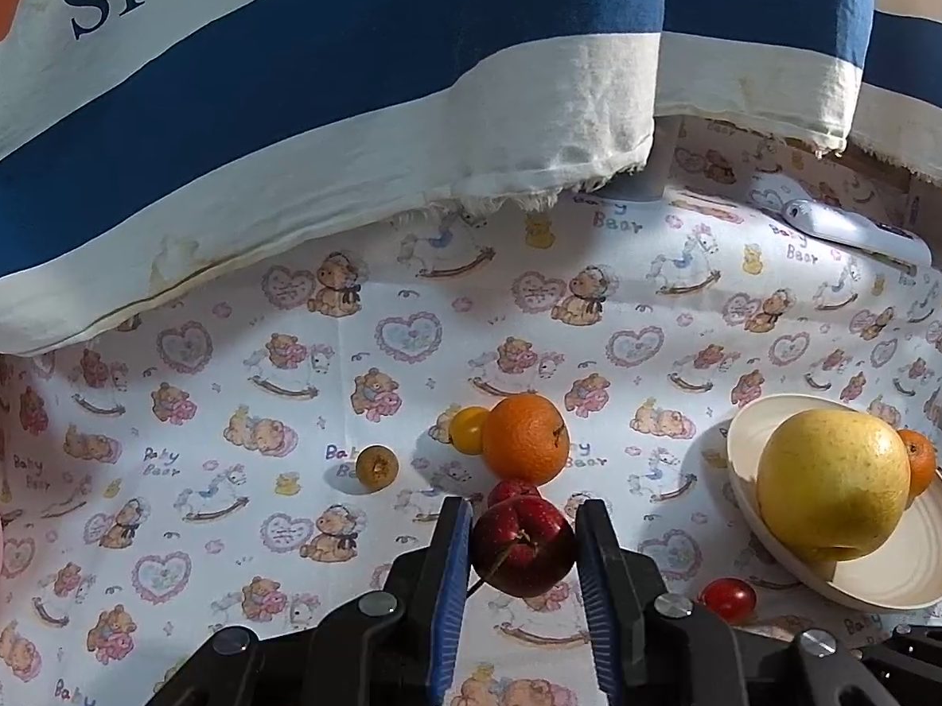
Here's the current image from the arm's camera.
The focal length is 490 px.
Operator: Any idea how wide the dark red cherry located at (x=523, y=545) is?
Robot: 2.6 cm
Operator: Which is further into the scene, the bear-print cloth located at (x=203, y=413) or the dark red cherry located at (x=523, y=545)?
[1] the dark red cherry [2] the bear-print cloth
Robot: 2
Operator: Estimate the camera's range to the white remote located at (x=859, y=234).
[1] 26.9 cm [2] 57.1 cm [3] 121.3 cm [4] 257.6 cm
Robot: 1
